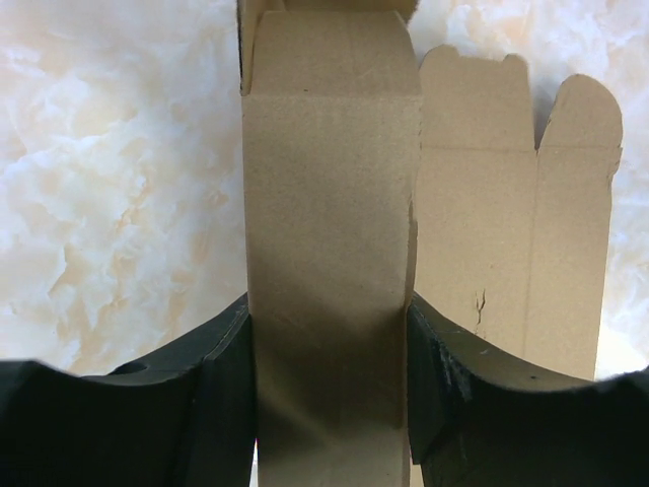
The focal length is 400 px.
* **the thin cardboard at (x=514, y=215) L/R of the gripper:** right
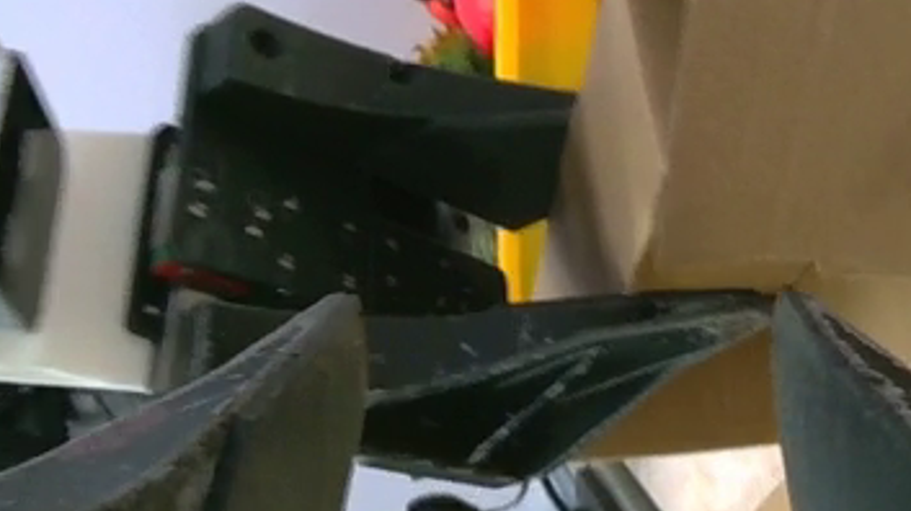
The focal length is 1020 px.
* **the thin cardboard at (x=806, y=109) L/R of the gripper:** right
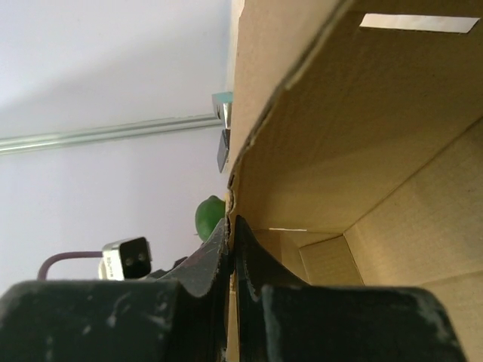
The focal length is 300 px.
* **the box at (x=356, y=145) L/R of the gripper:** right
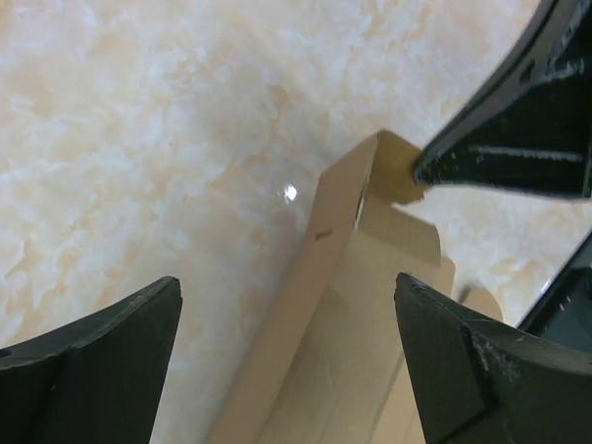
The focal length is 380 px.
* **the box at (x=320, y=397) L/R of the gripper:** right
